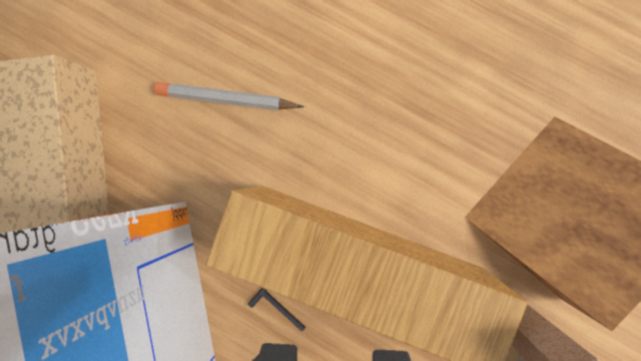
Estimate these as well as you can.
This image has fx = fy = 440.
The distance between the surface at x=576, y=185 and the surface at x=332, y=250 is 147 millimetres.
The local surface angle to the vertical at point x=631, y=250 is 56°.
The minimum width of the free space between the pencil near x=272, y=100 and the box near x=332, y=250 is 48 millimetres.
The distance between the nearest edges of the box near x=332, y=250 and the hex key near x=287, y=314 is 23 millimetres.
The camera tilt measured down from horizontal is 85°.
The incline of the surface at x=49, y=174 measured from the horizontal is 0°.
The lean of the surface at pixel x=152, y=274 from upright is 0°.
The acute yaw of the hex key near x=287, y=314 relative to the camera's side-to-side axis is 42°.
